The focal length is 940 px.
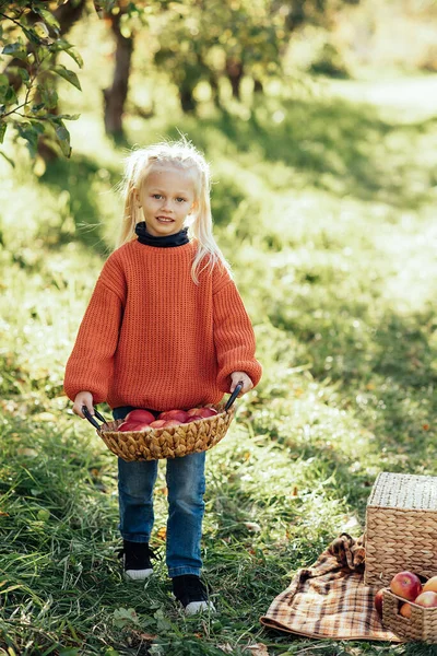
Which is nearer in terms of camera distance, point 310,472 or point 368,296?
point 310,472

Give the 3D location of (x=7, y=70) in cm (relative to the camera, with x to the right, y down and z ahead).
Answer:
(-129, -157, 574)

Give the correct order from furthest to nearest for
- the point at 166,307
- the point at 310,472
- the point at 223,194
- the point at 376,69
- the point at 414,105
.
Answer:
the point at 376,69
the point at 414,105
the point at 223,194
the point at 310,472
the point at 166,307

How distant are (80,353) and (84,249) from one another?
15.1 ft

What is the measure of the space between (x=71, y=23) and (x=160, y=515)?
4193mm

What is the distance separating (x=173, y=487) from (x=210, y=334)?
22.9 inches

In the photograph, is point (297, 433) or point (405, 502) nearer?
point (405, 502)

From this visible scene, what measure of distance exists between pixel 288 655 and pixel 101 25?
12.9 meters

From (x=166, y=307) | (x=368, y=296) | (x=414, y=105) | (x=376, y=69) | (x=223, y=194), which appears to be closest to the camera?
(x=166, y=307)

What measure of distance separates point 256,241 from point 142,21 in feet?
12.0

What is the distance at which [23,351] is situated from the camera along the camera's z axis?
578 cm

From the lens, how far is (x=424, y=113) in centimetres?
2328

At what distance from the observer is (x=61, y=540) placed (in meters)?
3.86

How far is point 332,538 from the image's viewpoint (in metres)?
4.13

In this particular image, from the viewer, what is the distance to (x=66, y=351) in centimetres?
576

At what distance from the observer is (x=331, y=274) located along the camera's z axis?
8070 millimetres

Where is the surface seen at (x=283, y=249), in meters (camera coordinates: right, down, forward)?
(0.60, -0.72, 8.66)

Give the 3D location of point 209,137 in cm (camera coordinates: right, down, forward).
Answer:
(-14, -283, 1398)

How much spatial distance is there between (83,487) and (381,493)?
4.63 feet

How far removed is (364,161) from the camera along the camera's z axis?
1472 cm

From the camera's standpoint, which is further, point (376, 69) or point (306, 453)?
point (376, 69)

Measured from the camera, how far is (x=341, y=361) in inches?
248

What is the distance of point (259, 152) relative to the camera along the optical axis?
521 inches
